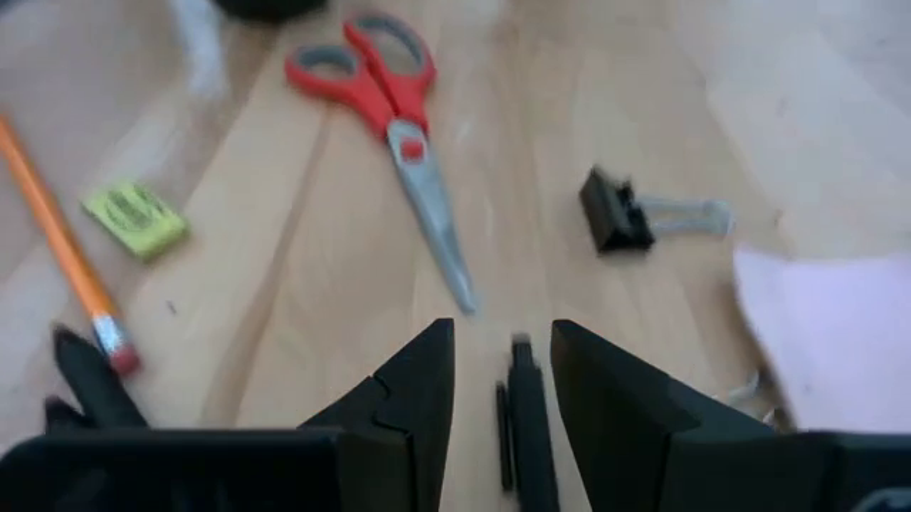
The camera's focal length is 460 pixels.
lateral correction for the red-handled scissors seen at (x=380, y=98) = left
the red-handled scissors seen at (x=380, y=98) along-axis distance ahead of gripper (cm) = 13.4
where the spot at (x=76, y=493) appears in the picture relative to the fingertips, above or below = below
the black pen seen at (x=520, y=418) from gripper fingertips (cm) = 3.1
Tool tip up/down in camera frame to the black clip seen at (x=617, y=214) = up
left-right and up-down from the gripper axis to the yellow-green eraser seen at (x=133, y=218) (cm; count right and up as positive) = -13.1, +1.0
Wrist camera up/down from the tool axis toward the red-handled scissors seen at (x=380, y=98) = up
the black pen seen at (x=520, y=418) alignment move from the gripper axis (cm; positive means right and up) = +0.6, -2.9
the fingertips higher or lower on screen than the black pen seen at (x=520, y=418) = higher
